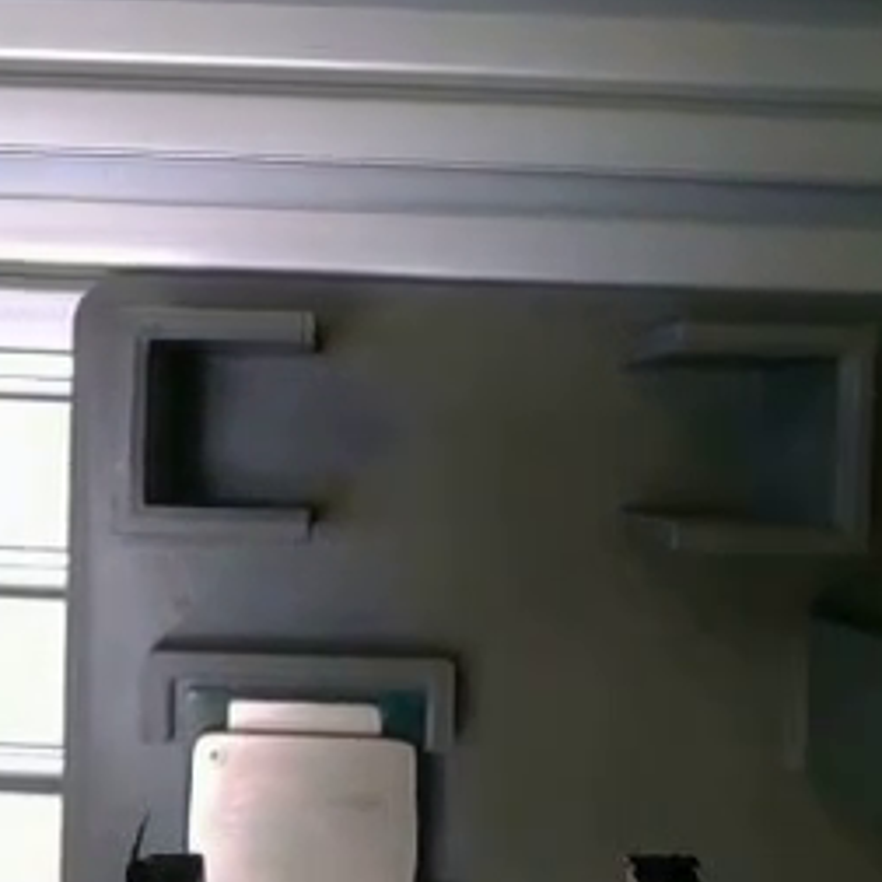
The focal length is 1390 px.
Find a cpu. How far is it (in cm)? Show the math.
Position in the image: (306, 838)
Edges: (190, 831), (418, 831)
Size in pixels = 418 - 190 = 228 px
True size ≈ 4.2 cm
Distance = focal length × true size / size in pixels = 1390 × 4.2 / 228 = 25.6 cm
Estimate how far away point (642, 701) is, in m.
0.269
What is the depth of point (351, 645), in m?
0.269
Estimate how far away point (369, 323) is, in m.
0.269
